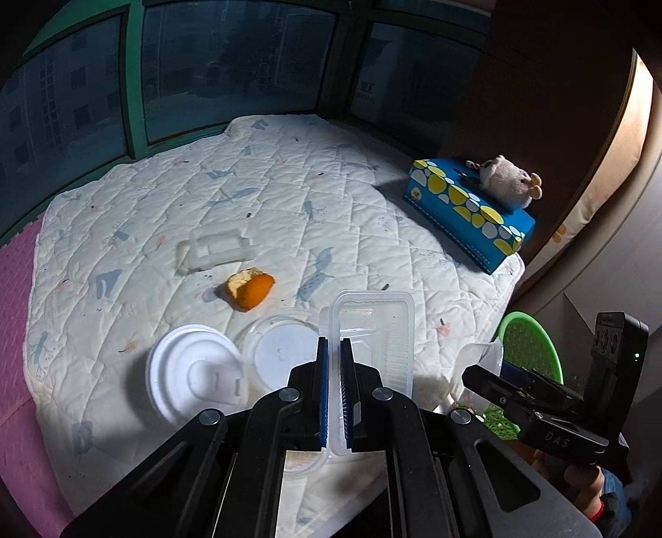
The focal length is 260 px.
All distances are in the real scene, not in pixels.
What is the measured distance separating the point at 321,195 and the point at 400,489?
1.371 feet

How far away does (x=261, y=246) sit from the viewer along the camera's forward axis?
31.8 centimetres

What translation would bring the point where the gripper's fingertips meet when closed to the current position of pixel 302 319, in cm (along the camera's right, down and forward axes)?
(-2.9, 0.5, 13.4)

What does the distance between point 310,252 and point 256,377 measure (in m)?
0.173

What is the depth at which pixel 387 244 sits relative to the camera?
36.2 centimetres

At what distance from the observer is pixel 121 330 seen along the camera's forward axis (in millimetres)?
207

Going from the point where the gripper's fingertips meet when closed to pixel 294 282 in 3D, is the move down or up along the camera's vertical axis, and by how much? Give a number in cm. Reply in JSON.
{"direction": "up", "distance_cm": 3.4}

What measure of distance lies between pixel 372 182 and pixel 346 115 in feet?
1.569

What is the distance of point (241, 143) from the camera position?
501 millimetres

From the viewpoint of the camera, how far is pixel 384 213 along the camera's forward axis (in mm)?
407

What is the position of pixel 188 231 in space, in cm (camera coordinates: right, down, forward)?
(-19.8, -6.9, 31.2)

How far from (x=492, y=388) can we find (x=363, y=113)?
2.884 feet

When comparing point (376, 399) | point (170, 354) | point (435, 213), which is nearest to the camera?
point (376, 399)

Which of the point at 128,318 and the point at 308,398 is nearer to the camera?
the point at 308,398

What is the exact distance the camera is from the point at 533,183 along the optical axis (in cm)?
28.7

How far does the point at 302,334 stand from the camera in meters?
0.253

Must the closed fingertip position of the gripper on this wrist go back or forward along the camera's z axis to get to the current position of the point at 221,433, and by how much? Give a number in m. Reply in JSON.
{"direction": "back", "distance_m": 0.071}

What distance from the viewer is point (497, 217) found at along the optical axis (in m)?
0.321

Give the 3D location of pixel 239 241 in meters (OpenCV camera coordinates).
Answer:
(-0.119, -0.053, 0.317)

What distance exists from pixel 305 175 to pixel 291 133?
223mm

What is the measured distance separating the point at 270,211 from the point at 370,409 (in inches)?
13.39

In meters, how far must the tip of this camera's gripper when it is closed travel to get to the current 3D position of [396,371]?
0.043

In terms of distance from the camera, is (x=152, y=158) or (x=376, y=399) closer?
(x=376, y=399)

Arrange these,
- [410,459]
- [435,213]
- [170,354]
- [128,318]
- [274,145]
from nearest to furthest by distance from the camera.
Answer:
[410,459]
[170,354]
[128,318]
[435,213]
[274,145]

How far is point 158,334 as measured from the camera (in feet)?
0.715

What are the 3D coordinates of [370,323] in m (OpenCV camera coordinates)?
(0.022, 0.023, 0.137)

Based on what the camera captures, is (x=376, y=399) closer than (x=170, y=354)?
Yes
